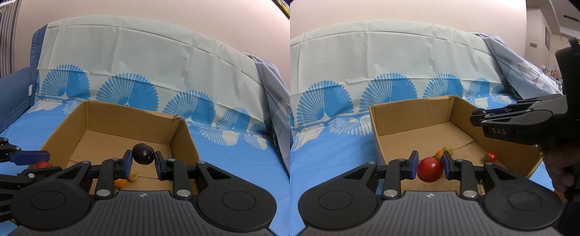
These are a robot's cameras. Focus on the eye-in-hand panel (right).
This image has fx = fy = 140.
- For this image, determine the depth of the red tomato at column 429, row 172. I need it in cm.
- 13.1 cm
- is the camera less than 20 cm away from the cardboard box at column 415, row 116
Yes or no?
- no
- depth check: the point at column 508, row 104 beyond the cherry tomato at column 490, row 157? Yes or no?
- yes
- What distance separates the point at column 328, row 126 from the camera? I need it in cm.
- 42.8 cm
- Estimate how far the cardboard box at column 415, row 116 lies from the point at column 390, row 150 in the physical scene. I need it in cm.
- 13.2 cm
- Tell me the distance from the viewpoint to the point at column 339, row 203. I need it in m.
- 0.041 m
